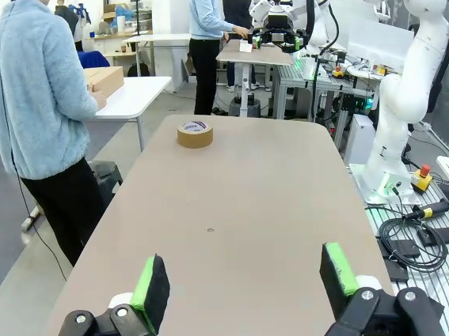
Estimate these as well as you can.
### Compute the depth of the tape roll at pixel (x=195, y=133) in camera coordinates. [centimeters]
I'd say 83.3 centimeters.

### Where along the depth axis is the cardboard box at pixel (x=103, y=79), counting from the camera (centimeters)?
Approximately 122.1 centimeters.

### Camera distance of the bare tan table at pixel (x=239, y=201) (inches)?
I'd estimate 25.2 inches.

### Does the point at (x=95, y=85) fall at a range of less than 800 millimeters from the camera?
No.

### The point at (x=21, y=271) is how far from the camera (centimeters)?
135.5 centimeters.

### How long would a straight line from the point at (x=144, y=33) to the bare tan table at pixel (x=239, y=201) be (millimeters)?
Roughly 4209 millimeters.

